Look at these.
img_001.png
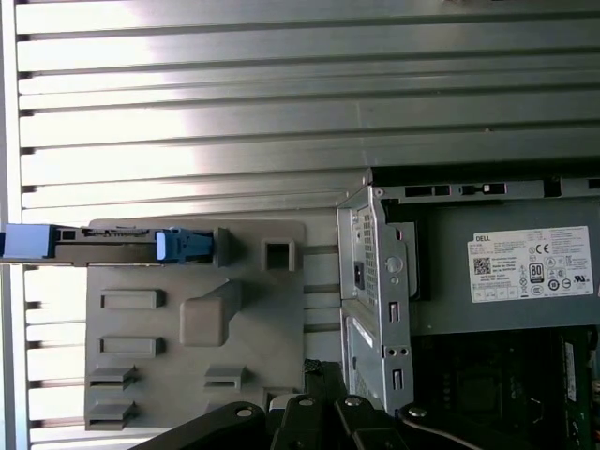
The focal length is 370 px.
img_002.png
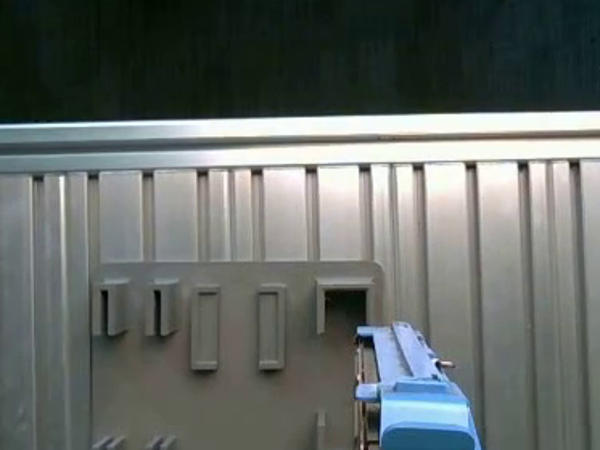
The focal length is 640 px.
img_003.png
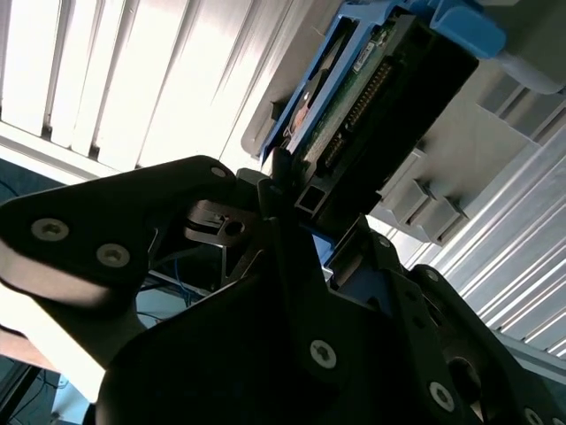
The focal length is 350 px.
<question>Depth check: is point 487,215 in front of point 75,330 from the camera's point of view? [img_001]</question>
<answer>Yep</answer>
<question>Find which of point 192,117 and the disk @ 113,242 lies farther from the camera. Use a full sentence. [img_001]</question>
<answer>Given point 192,117 and the disk @ 113,242, the farther one from the lens is point 192,117.</answer>
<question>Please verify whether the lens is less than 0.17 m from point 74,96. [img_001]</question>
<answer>Nope</answer>
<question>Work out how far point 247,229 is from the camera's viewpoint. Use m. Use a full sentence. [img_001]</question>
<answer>In camera coordinates, point 247,229 has a depth of 0.377 m.</answer>
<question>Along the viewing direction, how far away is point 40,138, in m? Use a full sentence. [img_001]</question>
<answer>Measured from the camera, point 40,138 is 0.381 m away.</answer>
